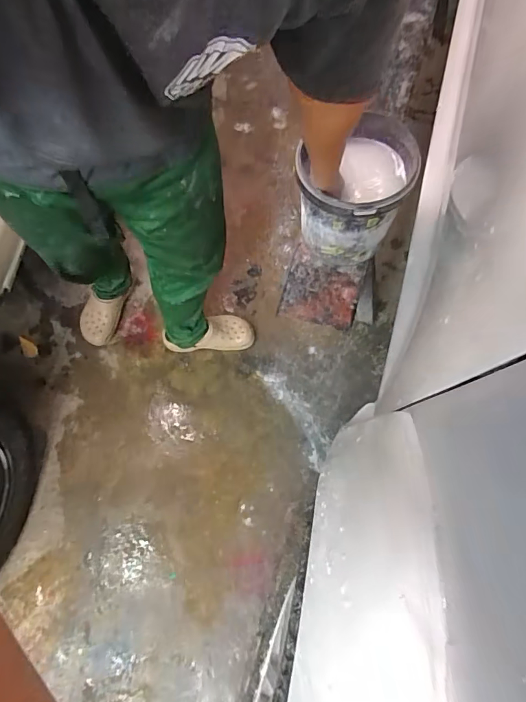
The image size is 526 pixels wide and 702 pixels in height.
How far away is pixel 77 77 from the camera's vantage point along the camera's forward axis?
0.281m

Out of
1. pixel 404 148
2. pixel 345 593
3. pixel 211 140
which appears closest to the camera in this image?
pixel 345 593

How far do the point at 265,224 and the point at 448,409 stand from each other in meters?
1.405

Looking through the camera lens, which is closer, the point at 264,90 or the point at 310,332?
the point at 310,332

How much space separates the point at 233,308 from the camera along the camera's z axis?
1416mm

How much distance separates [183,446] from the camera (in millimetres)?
1246

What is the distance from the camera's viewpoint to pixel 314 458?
4.039 feet

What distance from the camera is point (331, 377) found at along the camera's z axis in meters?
1.318

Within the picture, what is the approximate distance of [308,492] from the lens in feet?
3.905

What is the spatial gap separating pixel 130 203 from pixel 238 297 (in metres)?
0.767

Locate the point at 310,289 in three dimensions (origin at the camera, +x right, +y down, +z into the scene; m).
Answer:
(0.109, -0.143, 0.968)

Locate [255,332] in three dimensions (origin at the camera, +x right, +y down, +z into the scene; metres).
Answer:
(-0.024, -0.062, 1.367)

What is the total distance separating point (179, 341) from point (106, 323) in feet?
0.847

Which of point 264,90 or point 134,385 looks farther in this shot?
point 264,90

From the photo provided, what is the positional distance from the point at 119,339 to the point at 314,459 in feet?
2.387

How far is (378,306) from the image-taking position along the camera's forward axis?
138.8 cm

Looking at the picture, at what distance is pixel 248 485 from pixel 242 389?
28.3 centimetres

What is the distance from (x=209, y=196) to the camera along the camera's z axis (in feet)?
2.411

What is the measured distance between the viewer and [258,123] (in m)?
1.701

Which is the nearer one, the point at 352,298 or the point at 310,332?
the point at 352,298

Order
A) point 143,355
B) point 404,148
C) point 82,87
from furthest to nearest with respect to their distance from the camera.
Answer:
point 143,355
point 404,148
point 82,87

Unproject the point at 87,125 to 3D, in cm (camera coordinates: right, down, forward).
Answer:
(-14.3, -18.4, 34.1)

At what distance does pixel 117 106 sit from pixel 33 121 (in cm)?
7.6
